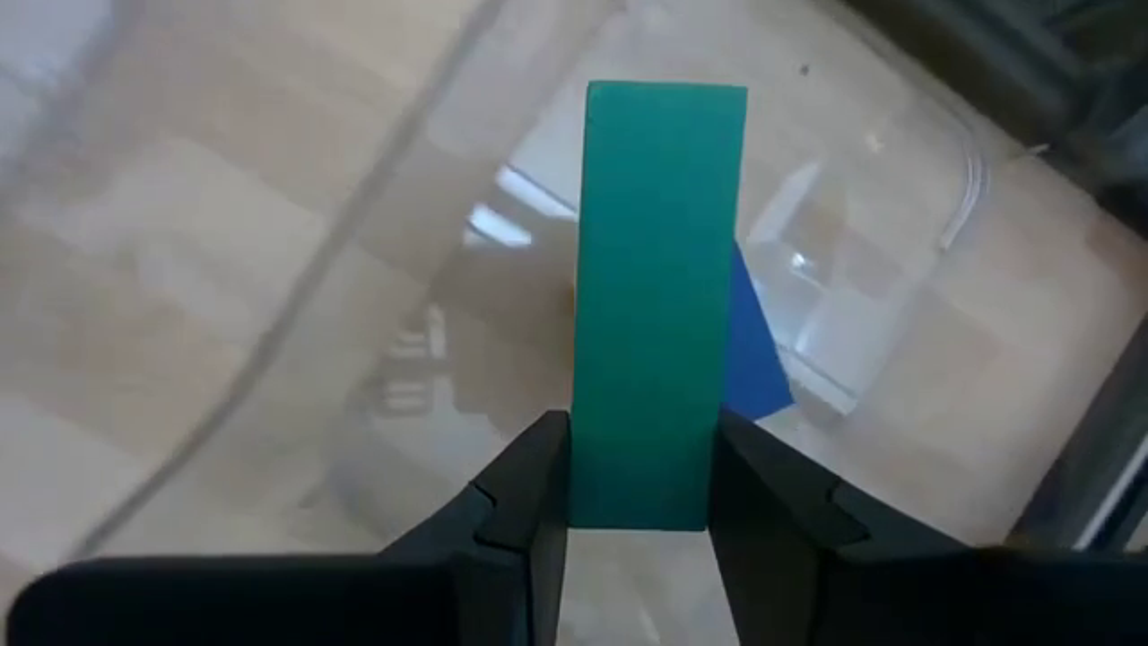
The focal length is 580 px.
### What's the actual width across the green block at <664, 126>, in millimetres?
approximately 24 millimetres

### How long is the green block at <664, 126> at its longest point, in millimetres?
approximately 72 millimetres

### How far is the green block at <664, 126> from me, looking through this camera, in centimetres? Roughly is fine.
approximately 9 centimetres

